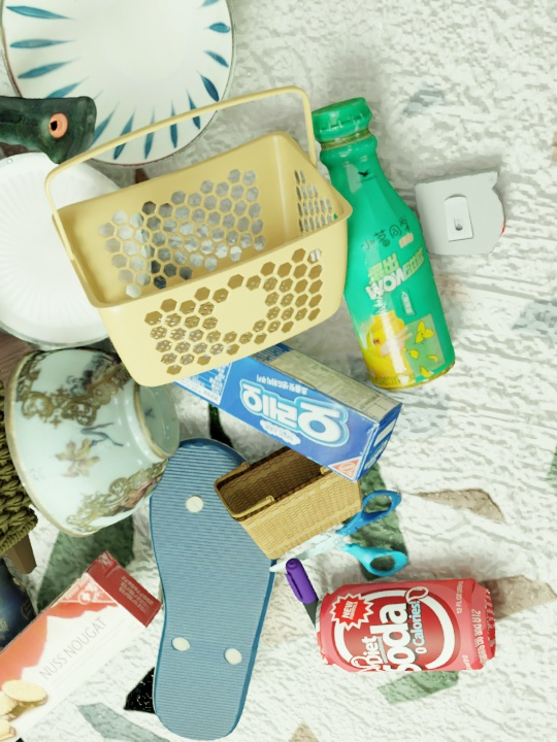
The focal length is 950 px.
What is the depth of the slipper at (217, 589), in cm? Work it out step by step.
Opposite edges: (207, 438), (215, 739)
True size across the view ≈ 27.4 cm
Size in the image = √((215 − 207)² + (739 − 438)²) = 301 px
Distance from the camera = focal length × true size / size in the image = 950 × 27.4 / 301 = 86.5 cm
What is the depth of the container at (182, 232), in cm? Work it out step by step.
Opposite edges: (87, 300), (345, 199)
True size across the view ≈ 19.0 cm
Size in the image = √((345 − 87)² + (300 − 199)²) = 277 px
Distance from the camera = focal length × true size / size in the image = 950 × 19.0 / 277 = 65.2 cm
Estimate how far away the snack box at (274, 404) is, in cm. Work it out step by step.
Opposite edges: (182, 379), (368, 471)
True size across the view ≈ 16.3 cm
Size in the image = √((368 − 182)² + (471 − 379)²) = 208 px
Distance from the camera = focal length × true size / size in the image = 950 × 16.3 / 208 = 74.4 cm
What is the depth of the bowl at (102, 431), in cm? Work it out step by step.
Opposite edges: (89, 348), (89, 535)
True size across the view ≈ 15.2 cm
Size in the image = 535 − 348 = 187 px
Distance from the camera = focal length × true size / size in the image = 950 × 15.2 / 187 = 77.2 cm
